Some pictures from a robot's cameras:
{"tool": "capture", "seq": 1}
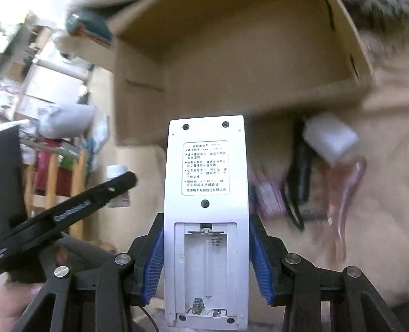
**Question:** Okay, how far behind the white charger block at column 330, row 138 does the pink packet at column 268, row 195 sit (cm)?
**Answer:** 4.6 cm

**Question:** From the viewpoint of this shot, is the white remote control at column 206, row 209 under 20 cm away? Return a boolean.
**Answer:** true

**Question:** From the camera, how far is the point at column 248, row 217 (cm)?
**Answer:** 10.0 cm

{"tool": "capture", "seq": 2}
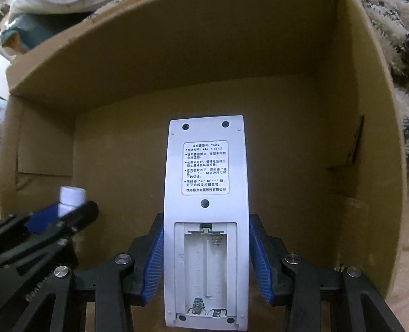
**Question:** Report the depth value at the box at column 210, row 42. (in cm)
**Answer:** 11.8 cm

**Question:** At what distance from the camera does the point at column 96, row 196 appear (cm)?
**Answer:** 21.3 cm

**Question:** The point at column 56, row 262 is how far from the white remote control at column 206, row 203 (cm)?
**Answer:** 9.3 cm

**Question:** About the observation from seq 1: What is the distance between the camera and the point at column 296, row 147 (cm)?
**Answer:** 20.6 cm

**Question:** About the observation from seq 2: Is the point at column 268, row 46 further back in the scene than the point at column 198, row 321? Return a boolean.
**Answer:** true

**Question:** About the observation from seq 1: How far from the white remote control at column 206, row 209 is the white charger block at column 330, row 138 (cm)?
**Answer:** 13.7 cm

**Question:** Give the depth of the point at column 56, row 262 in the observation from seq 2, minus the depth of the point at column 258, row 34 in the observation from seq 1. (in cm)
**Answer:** -15.2 cm

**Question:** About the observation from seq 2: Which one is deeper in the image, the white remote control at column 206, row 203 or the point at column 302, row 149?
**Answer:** the point at column 302, row 149

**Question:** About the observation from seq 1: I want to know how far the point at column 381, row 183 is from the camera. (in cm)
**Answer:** 14.9 cm

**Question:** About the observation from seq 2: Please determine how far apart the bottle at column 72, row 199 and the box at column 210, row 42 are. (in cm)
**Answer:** 16.3 cm

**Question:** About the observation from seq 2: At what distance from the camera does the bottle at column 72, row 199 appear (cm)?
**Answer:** 15.5 cm

